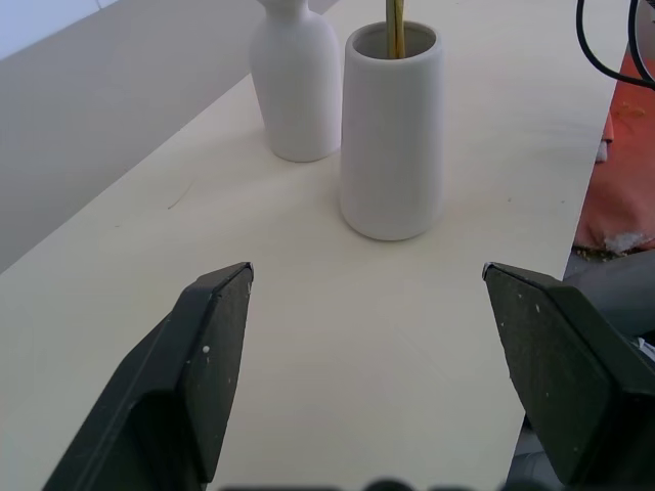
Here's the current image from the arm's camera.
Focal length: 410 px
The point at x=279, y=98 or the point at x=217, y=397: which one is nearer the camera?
point at x=217, y=397
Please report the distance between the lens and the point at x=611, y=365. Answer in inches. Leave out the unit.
2.4
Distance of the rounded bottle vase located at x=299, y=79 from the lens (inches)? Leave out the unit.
12.2
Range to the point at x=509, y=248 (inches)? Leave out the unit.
11.6
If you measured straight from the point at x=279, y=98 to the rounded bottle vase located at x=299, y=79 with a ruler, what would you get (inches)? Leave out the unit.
0.9
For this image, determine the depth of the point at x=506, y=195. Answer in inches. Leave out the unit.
12.9
